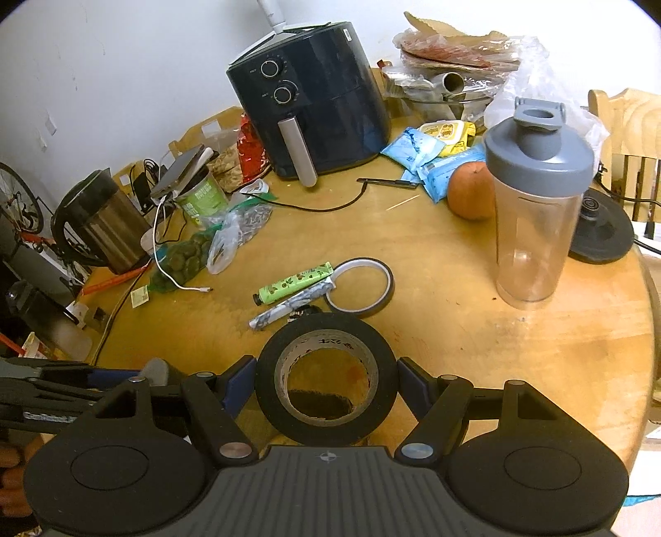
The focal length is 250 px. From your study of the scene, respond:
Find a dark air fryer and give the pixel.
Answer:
(310, 103)

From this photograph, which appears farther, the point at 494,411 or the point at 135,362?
the point at 135,362

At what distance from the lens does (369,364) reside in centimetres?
12.4

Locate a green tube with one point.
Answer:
[294, 283]

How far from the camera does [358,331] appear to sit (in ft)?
0.424

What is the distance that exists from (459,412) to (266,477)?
2.36 inches

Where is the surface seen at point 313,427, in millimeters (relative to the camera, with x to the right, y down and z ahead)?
(-11, 69, 105)

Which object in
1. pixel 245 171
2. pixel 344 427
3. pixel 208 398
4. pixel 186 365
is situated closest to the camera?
pixel 208 398

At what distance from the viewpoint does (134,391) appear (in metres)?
0.067

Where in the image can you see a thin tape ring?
[362, 287]

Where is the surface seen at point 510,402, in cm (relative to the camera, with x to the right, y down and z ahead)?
(6.2, 4.4, 7.0)

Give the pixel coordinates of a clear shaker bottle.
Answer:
(535, 203)

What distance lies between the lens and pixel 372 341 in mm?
126

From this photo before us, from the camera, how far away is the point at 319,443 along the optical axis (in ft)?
0.336

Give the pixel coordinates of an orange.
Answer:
(469, 190)

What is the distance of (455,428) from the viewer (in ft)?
0.202

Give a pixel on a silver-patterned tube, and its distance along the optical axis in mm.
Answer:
(291, 308), 267 mm

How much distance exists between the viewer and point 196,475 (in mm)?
39

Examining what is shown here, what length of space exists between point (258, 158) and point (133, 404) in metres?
0.534

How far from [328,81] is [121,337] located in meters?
0.543

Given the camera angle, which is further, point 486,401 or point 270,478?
point 486,401

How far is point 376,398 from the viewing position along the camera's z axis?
113 mm
